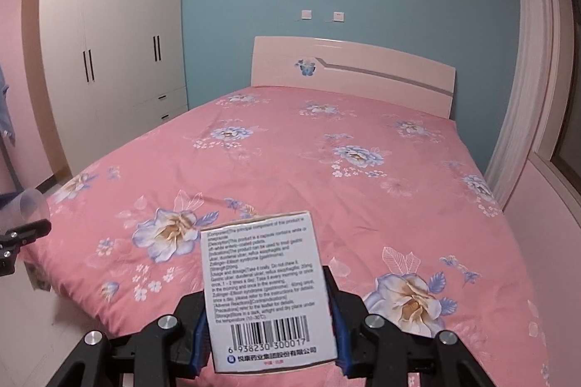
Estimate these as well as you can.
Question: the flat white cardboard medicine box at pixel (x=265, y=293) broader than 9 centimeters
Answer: No

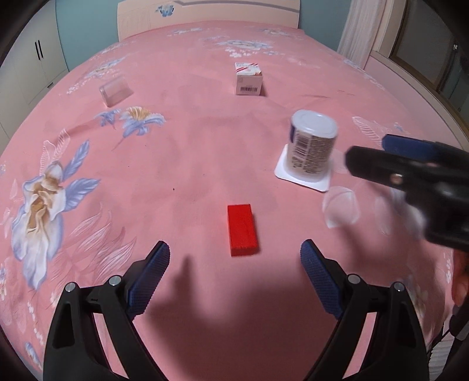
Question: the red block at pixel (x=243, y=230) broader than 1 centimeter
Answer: Yes

